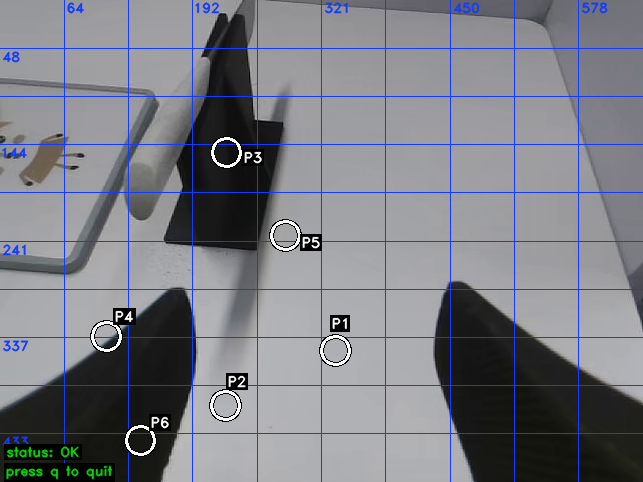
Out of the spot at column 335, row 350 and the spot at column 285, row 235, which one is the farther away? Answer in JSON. {"answer": "spot at column 285, row 235"}
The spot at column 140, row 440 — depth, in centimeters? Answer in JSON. {"answer_cm": 8.7}
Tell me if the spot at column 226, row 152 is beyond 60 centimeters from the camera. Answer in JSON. {"answer": false}
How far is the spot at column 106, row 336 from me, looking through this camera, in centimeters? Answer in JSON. {"answer_cm": 36.9}
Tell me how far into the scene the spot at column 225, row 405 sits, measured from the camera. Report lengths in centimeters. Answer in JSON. {"answer_cm": 34.3}
